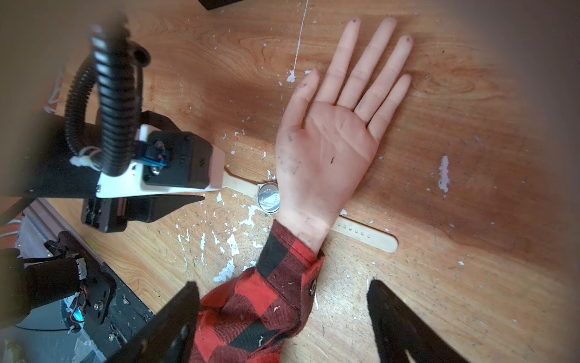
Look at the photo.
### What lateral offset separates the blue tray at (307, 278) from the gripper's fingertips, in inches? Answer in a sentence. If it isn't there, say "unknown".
unknown

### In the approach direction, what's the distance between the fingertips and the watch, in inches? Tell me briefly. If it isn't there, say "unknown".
Estimated 5.3 inches.

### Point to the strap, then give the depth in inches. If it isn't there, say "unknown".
(367, 235), 7.4 inches

